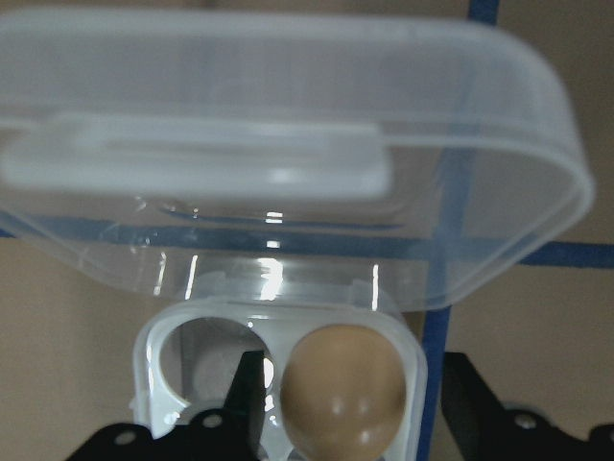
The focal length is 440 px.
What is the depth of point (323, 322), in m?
0.141
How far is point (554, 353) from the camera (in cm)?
18.4
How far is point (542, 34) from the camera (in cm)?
14.9
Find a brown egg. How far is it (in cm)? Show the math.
Location: (343, 376)
Endpoints: (281, 392), (405, 392)
Apparent size = 405 − 281 = 124 px
Real size ≈ 3.8 cm
Depth = focal length × real size ÷ apparent size = 440 × 3.8 ÷ 124 = 13.5 cm
